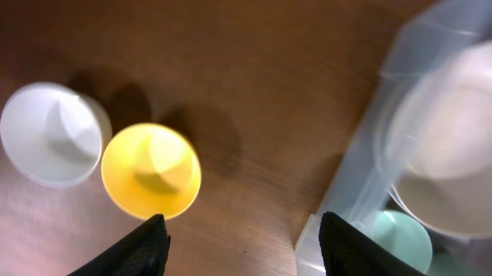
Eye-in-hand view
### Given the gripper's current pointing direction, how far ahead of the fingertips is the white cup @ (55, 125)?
0.23 metres.

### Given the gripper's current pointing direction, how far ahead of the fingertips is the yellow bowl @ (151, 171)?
0.21 metres.

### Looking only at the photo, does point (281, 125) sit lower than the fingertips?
No.

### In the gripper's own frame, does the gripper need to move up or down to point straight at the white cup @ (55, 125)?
Down.

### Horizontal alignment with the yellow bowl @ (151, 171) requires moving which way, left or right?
Left.

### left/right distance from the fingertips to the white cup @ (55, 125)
Left: 0.26 metres.

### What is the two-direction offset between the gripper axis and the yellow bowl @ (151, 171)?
Left: 0.13 metres, down: 0.12 metres.

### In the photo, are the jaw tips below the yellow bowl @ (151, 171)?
Yes.

